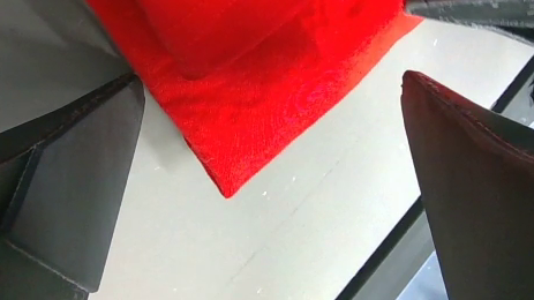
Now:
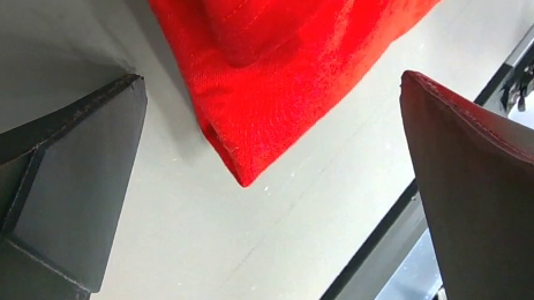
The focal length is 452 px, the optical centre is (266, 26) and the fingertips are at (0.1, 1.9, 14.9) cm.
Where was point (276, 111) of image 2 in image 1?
[257, 117]
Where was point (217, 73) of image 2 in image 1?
[179, 82]
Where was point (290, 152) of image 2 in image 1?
[282, 158]
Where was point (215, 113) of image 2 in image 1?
[183, 123]
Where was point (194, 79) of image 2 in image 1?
[155, 88]
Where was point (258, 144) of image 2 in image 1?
[238, 154]
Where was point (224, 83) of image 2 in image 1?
[190, 92]
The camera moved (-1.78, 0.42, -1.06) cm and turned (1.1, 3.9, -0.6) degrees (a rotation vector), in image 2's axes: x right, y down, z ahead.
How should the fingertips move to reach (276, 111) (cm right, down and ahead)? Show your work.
Same point in image 1: (257, 117)
Lens distortion: small
Corrected for the turn = (257, 117) rotated by (-1.1, -3.9, 0.6) degrees = (225, 126)
Disparity in x = 225 - 276 = -51 px
Pixels from centre = 225 - 266 = -41 px
Depth = (focal length × move right - pixels from centre × move ahead) / disparity = (452 × (-1.78) - (-41) × (-1.06)) / (-51) = (-804.56 - 43.46) / (-51) = -848.02 / (-51) = 16.6 cm
Right of the camera = (x - centre x) × depth / focal length = (276 - 266) × 16.6 / 452 = 0.4 cm
Down from the camera = (y - centre y) × depth / focal length = (111 - 26) × 16.6 / 452 = 3.1 cm
From the fingertips = (right, down, depth) - fingertips = (0.4, 3.1, 16.6) - (0.1, 1.9, 14.9) = (0.3, 1.2, 1.7) cm
Would closing now pinch that exact spot? no
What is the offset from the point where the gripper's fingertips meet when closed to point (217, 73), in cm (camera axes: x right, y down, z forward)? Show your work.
Same point in image 1: (179, 82)
Lens distortion: small
Corrected for the turn = (179, 82) rotated by (-1.1, -3.9, 0.6) degrees = (146, 91)
Disparity in x = 146 - 217 = -71 px
Pixels from centre = 146 - 266 = -120 px
Depth = (focal length × move right - pixels from centre × move ahead) / disparity = (452 × (-1.78) - (-120) × (-1.06)) / (-71) = (-804.56 - 127.2) / (-71) = -931.76 / (-71) = 13.1 cm
Right of the camera = (x - centre x) × depth / focal length = (217 - 266) × 13.1 / 452 = -1.4 cm
Down from the camera = (y - centre y) × depth / focal length = (73 - 26) × 13.1 / 452 = 1.4 cm
From the fingertips = (right, down, depth) - fingertips = (-1.4, 1.4, 13.1) - (0.1, 1.9, 14.9) = (-1.5, -0.5, -1.8) cm
Would closing now pinch that exact spot? maybe
